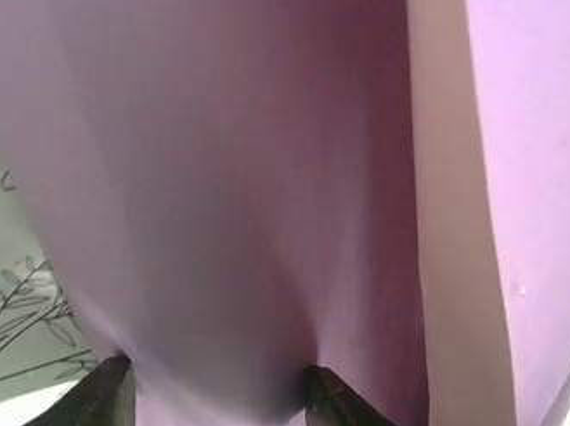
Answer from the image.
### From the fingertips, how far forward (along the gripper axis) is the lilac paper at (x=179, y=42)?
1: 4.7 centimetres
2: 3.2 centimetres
2

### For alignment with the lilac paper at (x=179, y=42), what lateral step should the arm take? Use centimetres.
left by 0.8 centimetres

